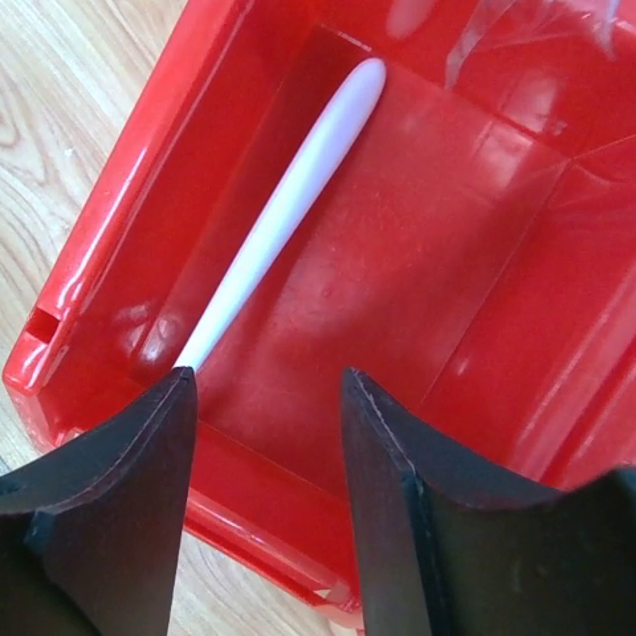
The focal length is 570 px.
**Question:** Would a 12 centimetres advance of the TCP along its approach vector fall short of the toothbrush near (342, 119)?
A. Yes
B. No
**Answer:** B

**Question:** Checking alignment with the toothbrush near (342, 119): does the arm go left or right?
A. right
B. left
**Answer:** A

